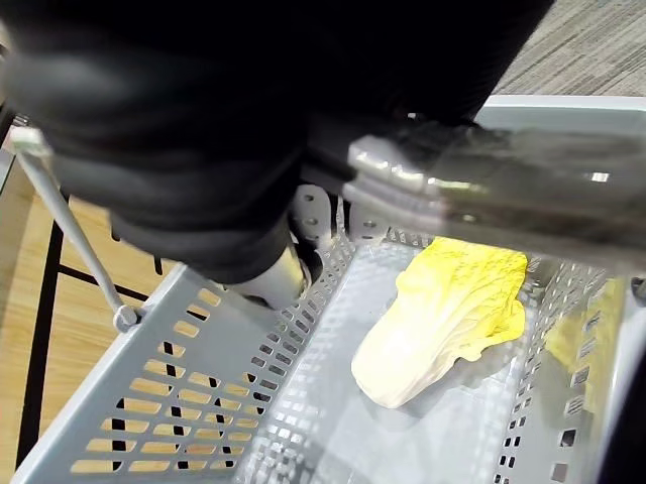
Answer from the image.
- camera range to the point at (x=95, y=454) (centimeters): 19
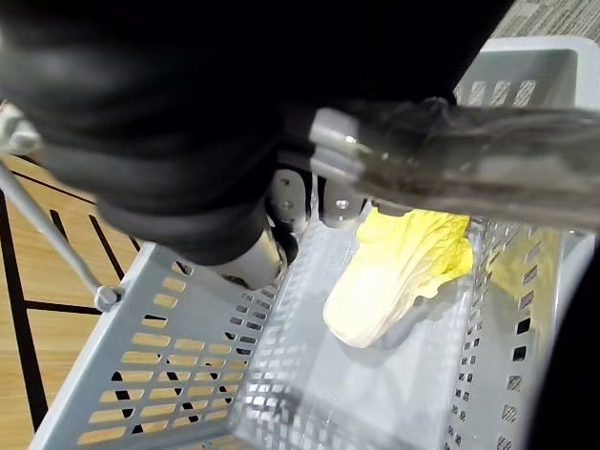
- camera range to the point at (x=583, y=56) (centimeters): 15
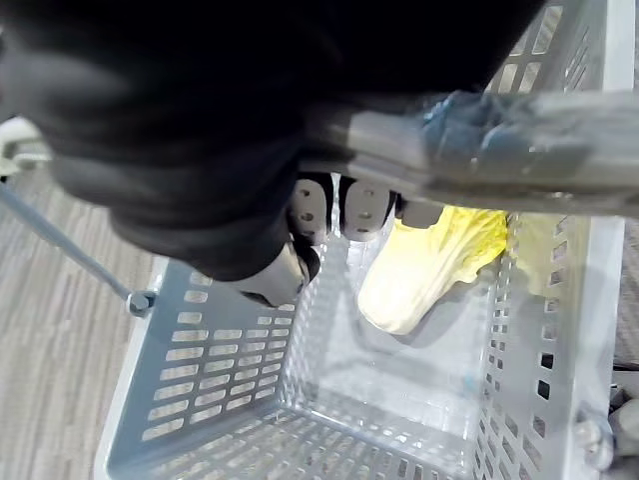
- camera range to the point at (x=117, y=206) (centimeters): 6
